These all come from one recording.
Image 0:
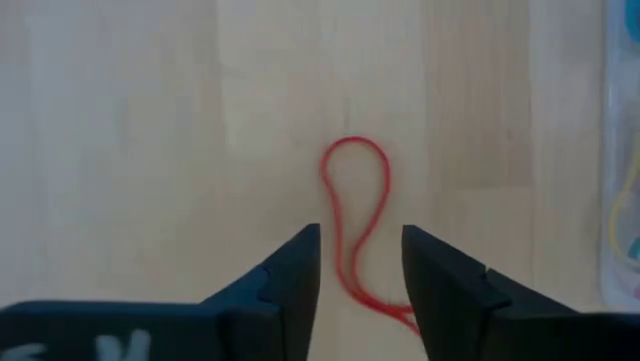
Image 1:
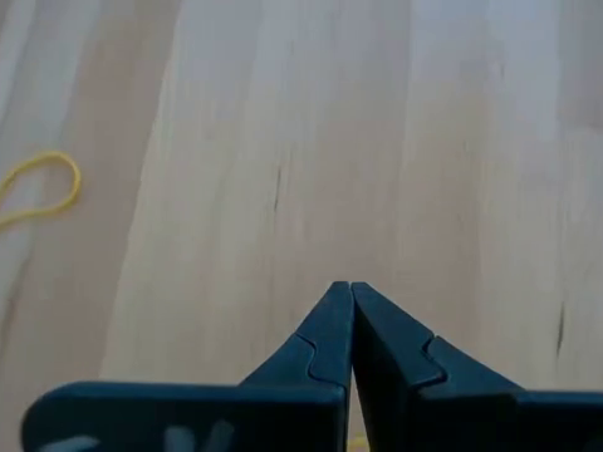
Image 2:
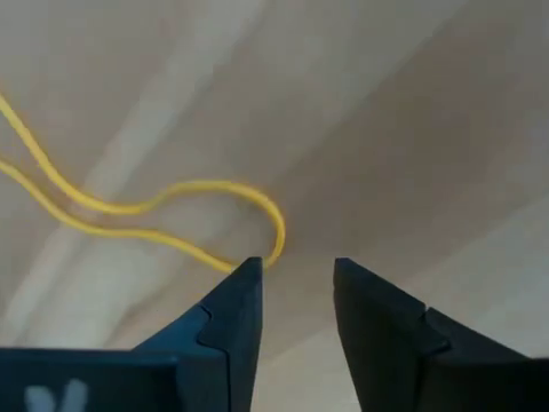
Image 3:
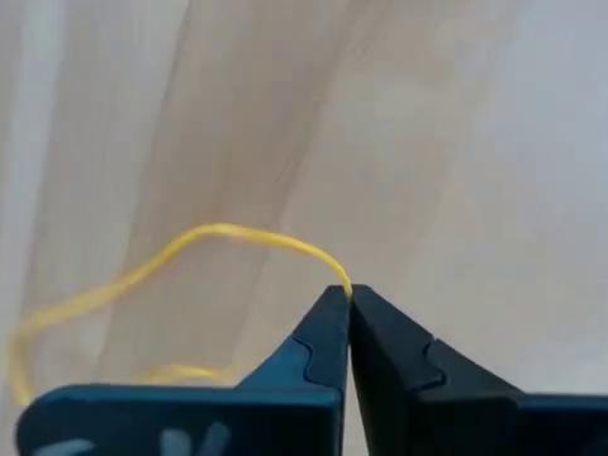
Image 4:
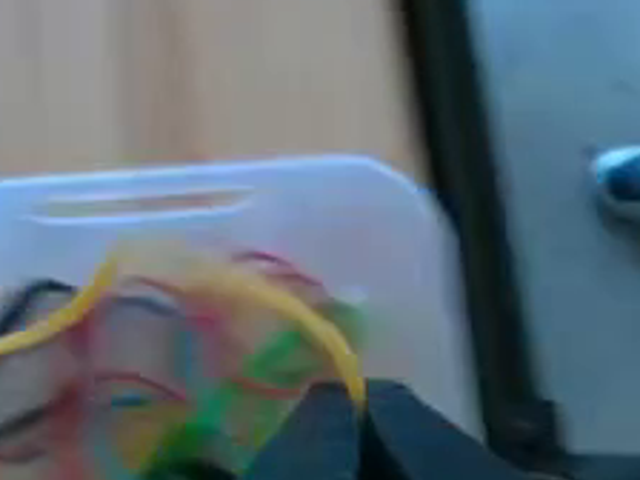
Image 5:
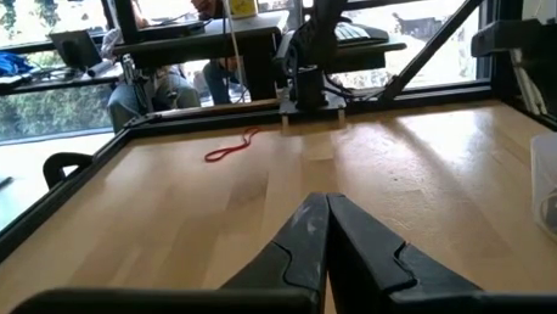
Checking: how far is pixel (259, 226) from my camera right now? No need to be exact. Pixel (259, 226) sits about 44 cm away.
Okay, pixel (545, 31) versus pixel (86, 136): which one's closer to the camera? The closer one is pixel (545, 31).
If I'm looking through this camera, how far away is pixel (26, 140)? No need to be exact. Roughly 356 cm from the viewpoint.
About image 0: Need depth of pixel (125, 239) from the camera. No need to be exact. I'd say 16 cm.
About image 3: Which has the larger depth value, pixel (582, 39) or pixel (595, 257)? pixel (595, 257)
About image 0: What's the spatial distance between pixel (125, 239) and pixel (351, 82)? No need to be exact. approx 13 cm
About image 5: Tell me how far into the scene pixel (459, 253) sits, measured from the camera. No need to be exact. That's 35 cm.
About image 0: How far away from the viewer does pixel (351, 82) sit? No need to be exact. About 15 cm.
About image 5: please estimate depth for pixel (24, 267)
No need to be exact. It's about 43 cm away.
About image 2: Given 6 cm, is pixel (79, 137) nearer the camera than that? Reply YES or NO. NO
